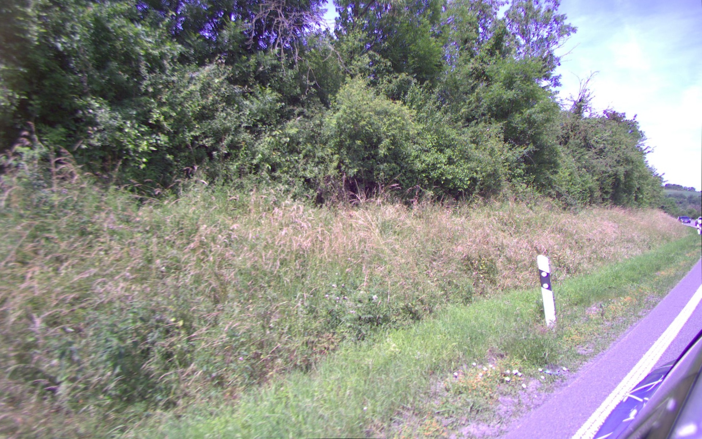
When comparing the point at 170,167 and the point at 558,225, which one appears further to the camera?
the point at 558,225

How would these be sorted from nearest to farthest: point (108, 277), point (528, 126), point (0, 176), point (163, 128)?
point (108, 277) → point (0, 176) → point (163, 128) → point (528, 126)

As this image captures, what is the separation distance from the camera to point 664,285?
7.86 meters

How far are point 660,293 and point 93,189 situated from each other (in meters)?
10.1

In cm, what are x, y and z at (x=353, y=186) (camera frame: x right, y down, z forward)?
(17, -71, 944)

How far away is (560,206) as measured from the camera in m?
15.3

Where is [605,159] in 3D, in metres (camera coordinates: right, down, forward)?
(16.92, -3.53, 23.72)

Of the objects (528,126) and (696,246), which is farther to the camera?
(696,246)

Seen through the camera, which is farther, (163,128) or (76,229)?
(163,128)

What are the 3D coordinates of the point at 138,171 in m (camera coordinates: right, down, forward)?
(-3.29, -0.67, 5.75)

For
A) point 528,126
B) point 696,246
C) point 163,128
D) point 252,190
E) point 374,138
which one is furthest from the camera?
point 696,246

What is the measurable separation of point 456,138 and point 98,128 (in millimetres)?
9346

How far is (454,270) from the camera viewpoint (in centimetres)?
724

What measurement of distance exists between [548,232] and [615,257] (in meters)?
3.03

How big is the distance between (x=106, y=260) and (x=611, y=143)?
1129 inches

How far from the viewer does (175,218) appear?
502 cm

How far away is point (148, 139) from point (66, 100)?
3.81ft

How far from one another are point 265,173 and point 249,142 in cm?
69

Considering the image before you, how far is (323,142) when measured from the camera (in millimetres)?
8176

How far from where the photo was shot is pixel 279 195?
6855 millimetres

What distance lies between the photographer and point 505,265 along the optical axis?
319 inches

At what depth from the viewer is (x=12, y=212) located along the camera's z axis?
4.08 m

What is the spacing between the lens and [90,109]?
16.9 feet
